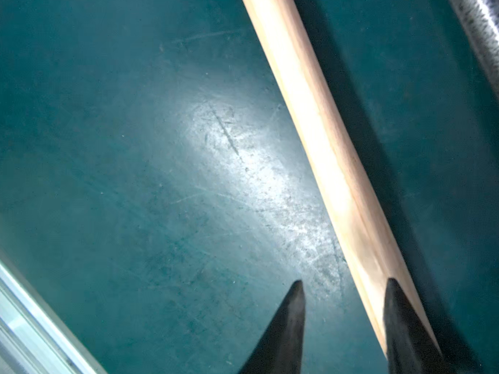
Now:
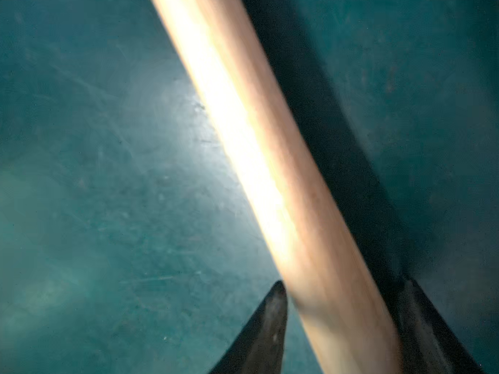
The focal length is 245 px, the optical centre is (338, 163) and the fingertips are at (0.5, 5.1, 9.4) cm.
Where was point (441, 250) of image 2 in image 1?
[434, 207]
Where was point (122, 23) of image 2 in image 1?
[234, 52]
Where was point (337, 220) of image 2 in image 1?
[365, 177]
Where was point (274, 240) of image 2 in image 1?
[328, 189]
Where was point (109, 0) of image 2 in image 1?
[228, 38]
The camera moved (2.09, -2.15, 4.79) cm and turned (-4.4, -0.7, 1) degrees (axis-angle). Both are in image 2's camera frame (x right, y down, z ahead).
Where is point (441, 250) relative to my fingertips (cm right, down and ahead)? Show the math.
Match in image 1: (434, 207)
Lens distortion: small
With the camera's turn undone = (434, 207) rotated by (4.4, 0.7, -1) degrees = (437, 186)
Parallax in y = 186 − 250 = -64 px
Pixels from centre = 186 − 163 = 23 px
Depth = (focal length × move down − pixels from centre × move ahead) / parallax = (245 × (-2.15) − 23 × 4.79) / (-64) = (-526.75 − 110.17) / (-64) = -636.92 / (-64) = 10.0 cm
Right of the camera ≈ 4.2 cm
Down from the camera ≈ 3.3 cm
Offset = (right, down, depth) − fingertips = (4.2, 3.3, 10.0) − (0.5, 5.1, 9.4) = (3.7, -1.8, 0.6) cm
Between the fingers? maybe
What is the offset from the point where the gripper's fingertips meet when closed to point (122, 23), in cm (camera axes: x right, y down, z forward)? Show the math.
Match in image 1: (234, 52)
Lens distortion: small
With the camera's turn undone = (234, 52) rotated by (4.4, 0.7, -1) degrees = (231, 31)
Parallax in x = 231 − 122 = 109 px
Pixels from centre = 231 − 338 = -107 px
Depth = (focal length × move right − pixels from centre × move ahead) / parallax = (245 × 2.09 − (-107) × 4.79) / 109 = (512.05 − (-512.53)) / 109 = 1024.58 / 109 = 9.4 cm
Right of the camera ≈ -8.3 cm
Down from the camera ≈ -5.0 cm
Offset = (right, down, depth) − fingertips = (-8.3, -5.0, 9.4) − (0.5, 5.1, 9.4) = (-8.8, -10.1, 0.0) cm
Between the fingers? no
